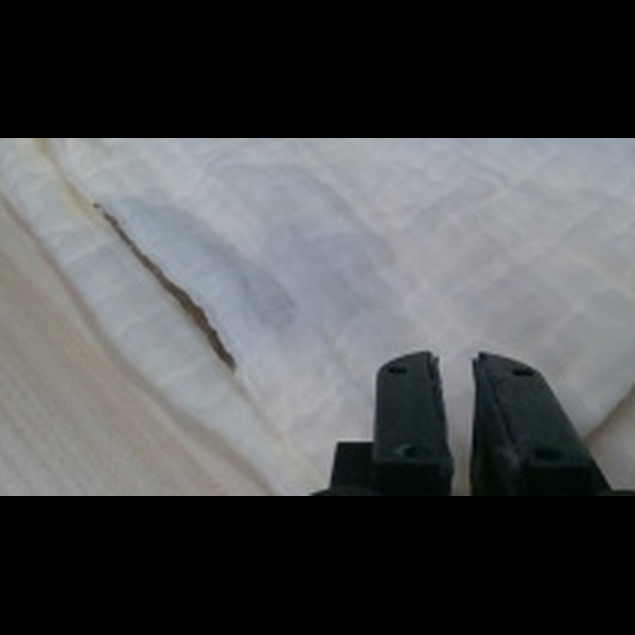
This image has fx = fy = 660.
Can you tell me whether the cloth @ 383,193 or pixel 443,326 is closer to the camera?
Pixel 443,326.

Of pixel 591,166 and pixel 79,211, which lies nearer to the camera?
Pixel 591,166.

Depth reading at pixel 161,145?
19.0 cm.

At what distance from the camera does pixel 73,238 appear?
17.7 cm.

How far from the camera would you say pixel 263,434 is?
13.4 cm.

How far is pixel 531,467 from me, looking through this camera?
6.8 cm.

